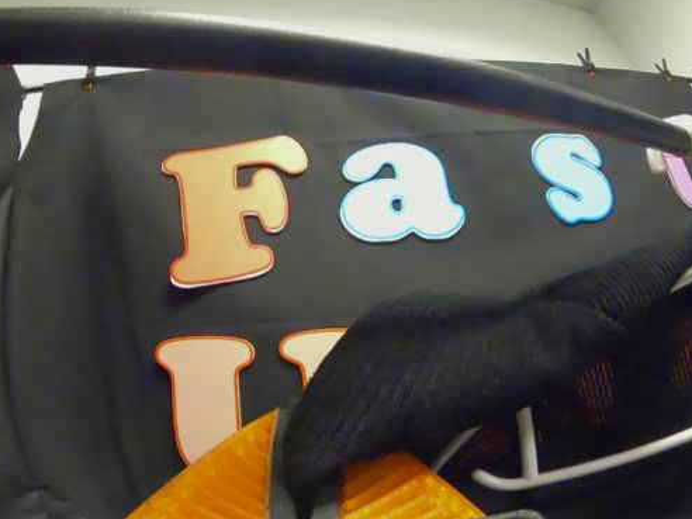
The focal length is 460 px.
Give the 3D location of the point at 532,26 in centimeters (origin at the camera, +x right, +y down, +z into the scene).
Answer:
(87.0, -113.5, 163.3)

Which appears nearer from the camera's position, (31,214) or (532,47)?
(31,214)

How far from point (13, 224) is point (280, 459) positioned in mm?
857

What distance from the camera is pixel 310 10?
1307 millimetres

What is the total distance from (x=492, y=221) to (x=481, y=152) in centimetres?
17.5

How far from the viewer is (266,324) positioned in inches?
28.00

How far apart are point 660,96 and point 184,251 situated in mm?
1304

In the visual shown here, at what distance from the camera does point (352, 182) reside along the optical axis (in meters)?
0.828

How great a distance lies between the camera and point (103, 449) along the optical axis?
2.035 ft

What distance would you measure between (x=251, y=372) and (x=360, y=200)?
392mm

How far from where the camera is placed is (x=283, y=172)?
2.699 feet

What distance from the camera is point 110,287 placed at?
0.733m

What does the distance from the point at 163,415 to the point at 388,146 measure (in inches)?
27.47

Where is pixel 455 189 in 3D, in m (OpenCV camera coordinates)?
(0.211, -0.148, 0.835)

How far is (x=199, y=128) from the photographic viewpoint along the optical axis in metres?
0.851

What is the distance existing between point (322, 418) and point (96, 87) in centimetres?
108.4

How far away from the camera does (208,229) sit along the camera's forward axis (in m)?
0.762

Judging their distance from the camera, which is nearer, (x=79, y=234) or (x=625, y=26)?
(x=79, y=234)

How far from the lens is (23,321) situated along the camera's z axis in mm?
633

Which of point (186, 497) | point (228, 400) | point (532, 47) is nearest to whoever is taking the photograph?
point (186, 497)

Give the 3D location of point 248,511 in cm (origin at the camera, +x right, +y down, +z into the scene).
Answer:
(-2.0, 6.7, 8.7)

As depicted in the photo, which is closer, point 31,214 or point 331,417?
point 331,417

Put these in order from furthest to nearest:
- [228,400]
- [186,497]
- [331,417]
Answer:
1. [228,400]
2. [331,417]
3. [186,497]
